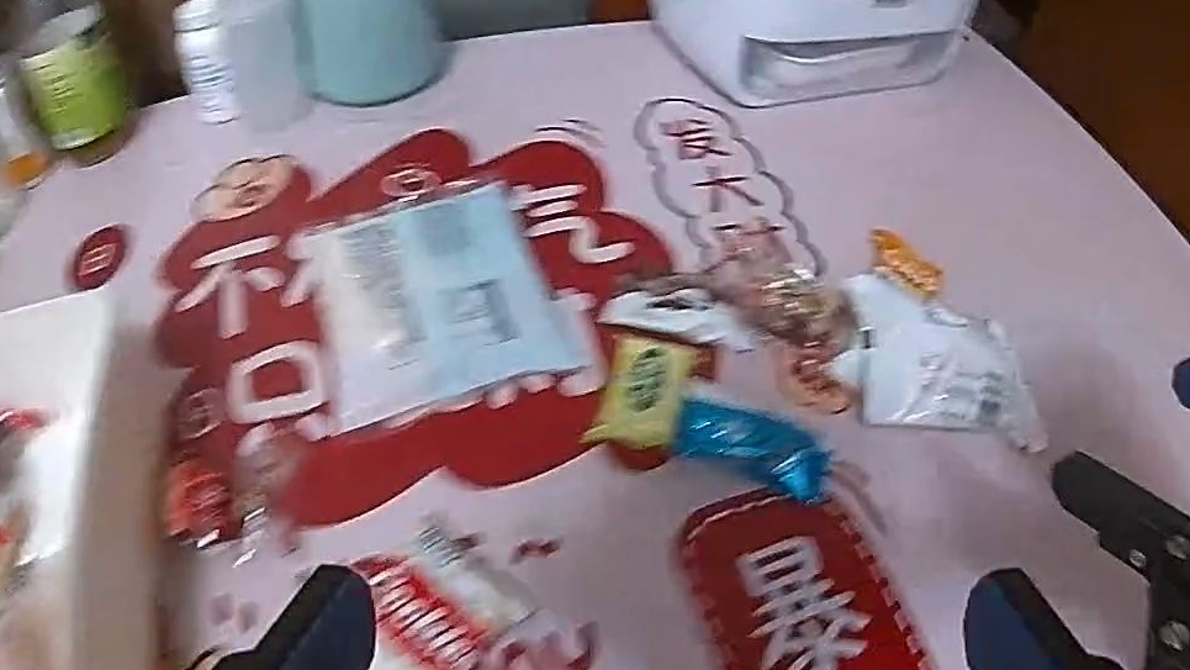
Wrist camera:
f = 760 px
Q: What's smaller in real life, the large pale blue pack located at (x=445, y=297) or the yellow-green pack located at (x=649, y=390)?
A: The yellow-green pack.
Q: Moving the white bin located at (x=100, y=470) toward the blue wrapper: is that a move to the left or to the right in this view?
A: Right.
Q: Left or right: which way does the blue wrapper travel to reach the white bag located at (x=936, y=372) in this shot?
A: Right.
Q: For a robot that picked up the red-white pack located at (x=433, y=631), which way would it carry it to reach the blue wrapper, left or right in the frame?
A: Right.
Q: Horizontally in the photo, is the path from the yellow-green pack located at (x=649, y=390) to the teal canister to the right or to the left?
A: Left.
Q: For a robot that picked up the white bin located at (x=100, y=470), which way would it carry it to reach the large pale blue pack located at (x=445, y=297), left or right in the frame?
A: Right.
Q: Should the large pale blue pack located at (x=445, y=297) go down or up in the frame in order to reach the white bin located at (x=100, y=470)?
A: Down.
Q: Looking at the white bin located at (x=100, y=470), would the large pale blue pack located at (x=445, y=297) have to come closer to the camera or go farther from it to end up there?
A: Closer.
